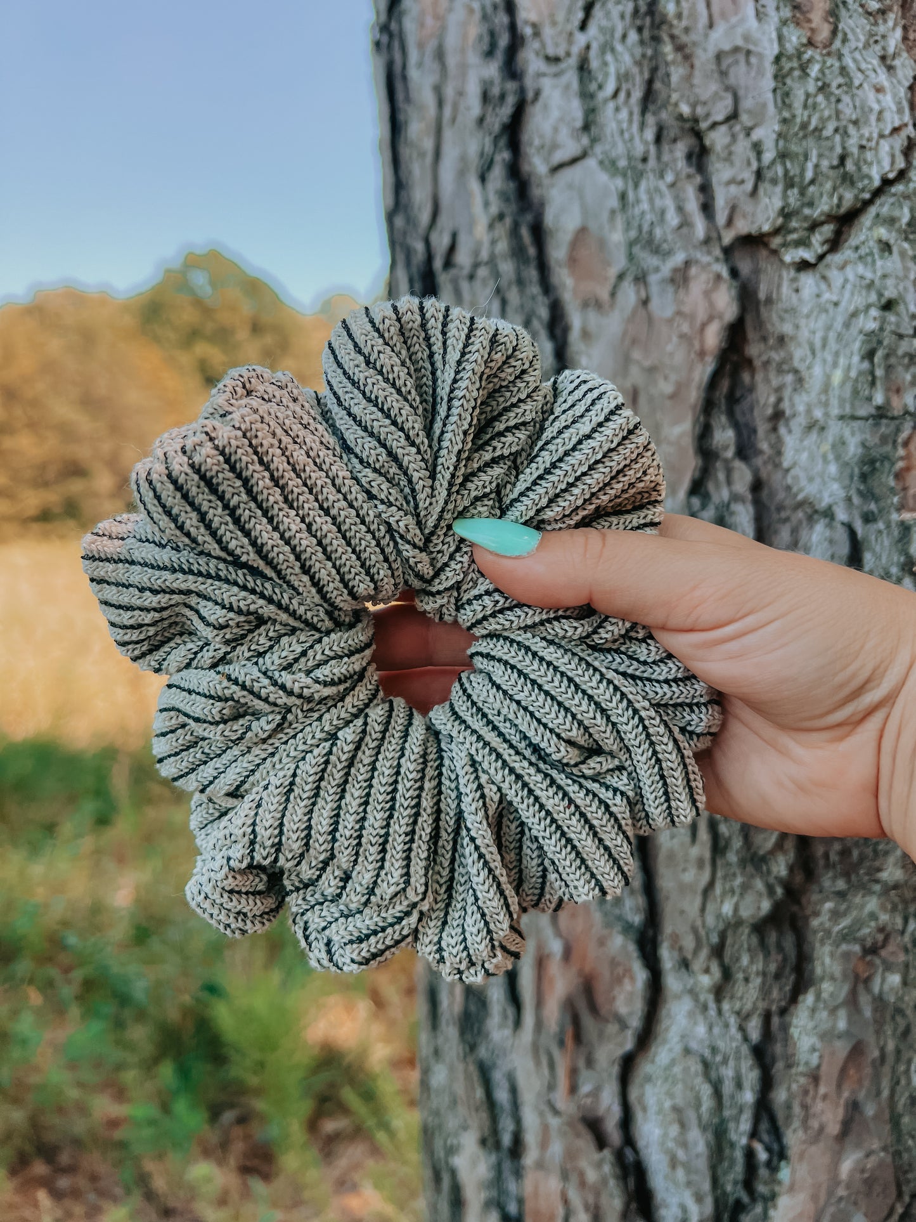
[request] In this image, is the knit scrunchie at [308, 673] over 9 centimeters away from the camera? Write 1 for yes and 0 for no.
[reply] 1
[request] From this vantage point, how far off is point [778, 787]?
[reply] 26.2 centimeters
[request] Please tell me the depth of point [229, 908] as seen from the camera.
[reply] 21.1 centimeters
